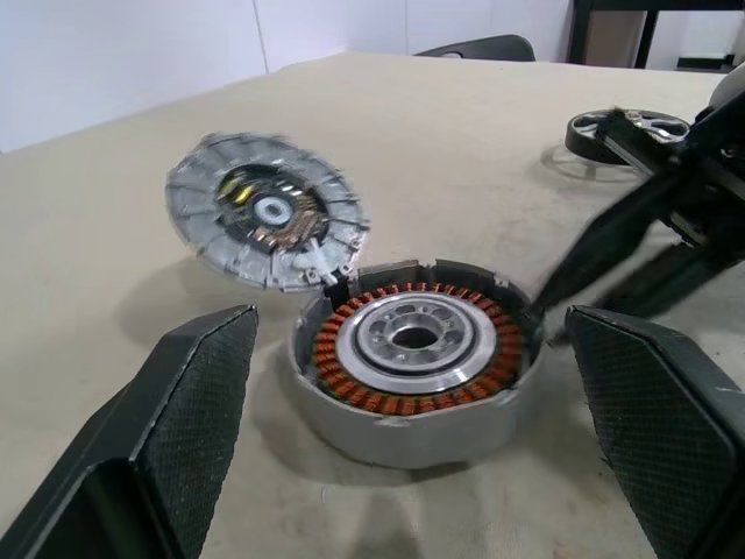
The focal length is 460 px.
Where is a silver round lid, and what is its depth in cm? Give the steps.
Location: (262, 209)
Edge pixels: (174, 169), (356, 256)
Apparent size = √((356 − 174)² + (256 − 169)²) = 202 px
Physical size ≈ 7.9 cm
Distance = focal length × physical size / apparent size = 460 × 7.9 / 202 = 18.0 cm
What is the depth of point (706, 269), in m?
0.156
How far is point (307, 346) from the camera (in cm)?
17.6
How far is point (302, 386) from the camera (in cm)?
15.7
